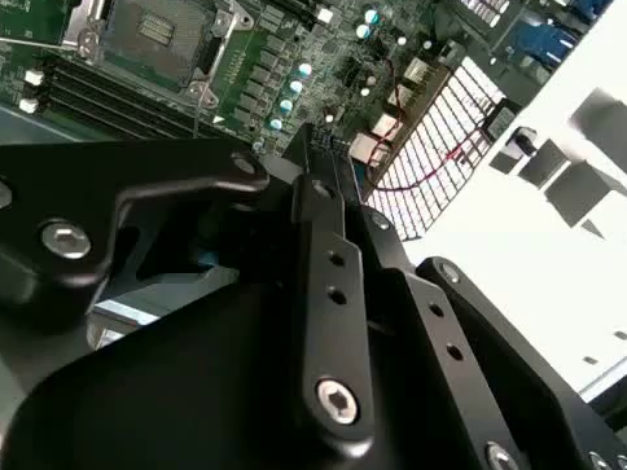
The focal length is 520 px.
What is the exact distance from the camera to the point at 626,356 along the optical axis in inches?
20.58

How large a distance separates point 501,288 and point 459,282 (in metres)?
0.363

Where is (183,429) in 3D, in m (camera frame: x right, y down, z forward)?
(-0.016, 0.024, 0.063)

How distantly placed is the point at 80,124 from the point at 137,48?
7.1 cm

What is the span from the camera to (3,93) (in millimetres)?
333

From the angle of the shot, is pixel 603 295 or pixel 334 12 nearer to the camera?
pixel 334 12

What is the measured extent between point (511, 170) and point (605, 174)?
230 mm

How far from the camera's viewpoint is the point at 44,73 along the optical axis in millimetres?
315

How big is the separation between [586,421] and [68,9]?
1.090 ft

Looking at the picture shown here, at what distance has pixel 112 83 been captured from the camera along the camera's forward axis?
0.330 metres

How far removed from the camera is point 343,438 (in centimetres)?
6.4

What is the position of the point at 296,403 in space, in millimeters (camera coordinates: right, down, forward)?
(-2, 22, 65)

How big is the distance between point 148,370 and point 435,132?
24.4 cm

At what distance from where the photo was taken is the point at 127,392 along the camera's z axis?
6.2cm

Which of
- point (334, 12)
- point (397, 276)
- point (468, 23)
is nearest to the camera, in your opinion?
point (397, 276)

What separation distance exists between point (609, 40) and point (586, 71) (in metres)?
0.011

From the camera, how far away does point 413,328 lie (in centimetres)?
9.7

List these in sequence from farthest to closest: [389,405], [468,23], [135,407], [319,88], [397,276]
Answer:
[319,88], [468,23], [397,276], [389,405], [135,407]

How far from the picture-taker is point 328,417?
65 millimetres

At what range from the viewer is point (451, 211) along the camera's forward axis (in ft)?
0.710

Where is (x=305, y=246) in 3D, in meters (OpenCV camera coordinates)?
(-0.002, 0.002, 0.097)

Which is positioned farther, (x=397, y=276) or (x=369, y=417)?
(x=397, y=276)

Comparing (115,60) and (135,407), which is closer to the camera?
(135,407)
